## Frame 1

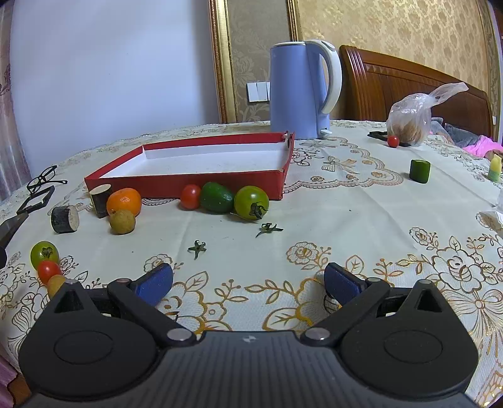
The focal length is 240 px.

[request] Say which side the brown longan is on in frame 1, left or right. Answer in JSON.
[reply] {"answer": "left"}
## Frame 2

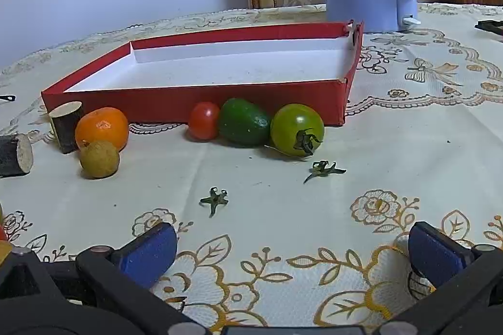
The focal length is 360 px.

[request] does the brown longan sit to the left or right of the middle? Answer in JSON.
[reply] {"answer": "left"}
